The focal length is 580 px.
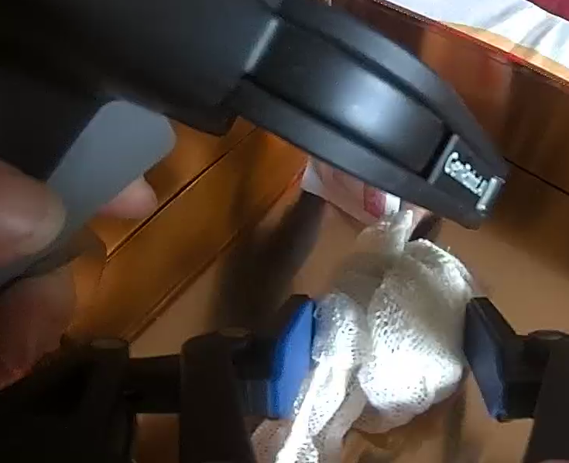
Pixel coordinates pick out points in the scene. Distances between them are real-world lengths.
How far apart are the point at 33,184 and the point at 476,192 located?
0.267ft

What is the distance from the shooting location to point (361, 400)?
0.13m

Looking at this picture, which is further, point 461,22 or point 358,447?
point 461,22

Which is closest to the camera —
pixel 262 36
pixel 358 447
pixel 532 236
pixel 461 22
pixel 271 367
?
pixel 262 36

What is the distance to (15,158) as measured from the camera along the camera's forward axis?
0.09 meters

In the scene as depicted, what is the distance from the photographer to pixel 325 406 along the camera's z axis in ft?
0.42

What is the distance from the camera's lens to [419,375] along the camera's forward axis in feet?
0.42

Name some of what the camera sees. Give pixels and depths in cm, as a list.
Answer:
- white knitted cloth (405, 329): 13.0 cm

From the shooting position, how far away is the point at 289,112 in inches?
3.31

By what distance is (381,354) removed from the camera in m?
0.13

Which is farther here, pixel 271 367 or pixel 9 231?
pixel 271 367

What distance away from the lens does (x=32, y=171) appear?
0.314ft

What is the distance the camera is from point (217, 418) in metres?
0.07

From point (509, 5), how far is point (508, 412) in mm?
279

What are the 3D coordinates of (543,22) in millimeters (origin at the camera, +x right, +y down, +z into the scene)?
(145, -118, 288)

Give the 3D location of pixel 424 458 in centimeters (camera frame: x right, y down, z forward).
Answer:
(4.2, 7.4, 17.3)
